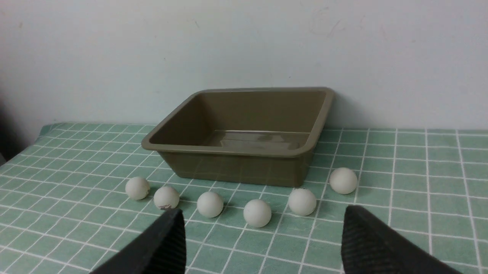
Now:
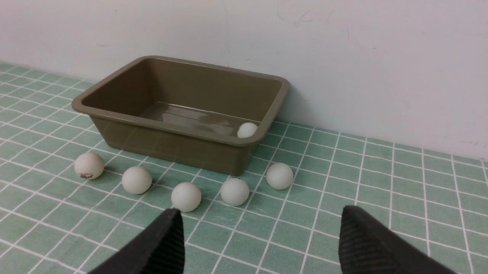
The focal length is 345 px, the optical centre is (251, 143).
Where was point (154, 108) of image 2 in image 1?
[213, 137]
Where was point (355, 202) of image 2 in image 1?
[428, 195]
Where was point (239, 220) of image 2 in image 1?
[312, 229]
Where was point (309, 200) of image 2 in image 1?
[379, 200]
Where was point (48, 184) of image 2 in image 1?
[134, 220]
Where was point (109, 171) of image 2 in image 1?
[184, 200]
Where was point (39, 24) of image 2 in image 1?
[103, 83]
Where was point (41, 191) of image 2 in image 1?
[129, 228]
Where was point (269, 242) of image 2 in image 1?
hidden
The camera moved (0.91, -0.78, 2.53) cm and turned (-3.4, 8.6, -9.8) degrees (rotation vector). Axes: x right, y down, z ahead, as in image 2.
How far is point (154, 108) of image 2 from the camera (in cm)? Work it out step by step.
In image 1: (213, 137)
Lens distortion: small
With the camera's turn undone = (213, 137) rotated by (3.4, -8.6, 9.8) degrees = (163, 105)
Parallax in x = 163 - 154 = 9 px, too small to triangulate
Depth ≈ 70.0 cm
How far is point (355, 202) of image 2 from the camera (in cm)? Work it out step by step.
In image 1: (428, 195)
Lens distortion: small
With the camera's turn undone = (428, 195) rotated by (3.4, -8.6, 9.8) degrees = (357, 195)
Parallax in y = 195 - 202 = -7 px, too small to triangulate
Depth ≈ 50.3 cm
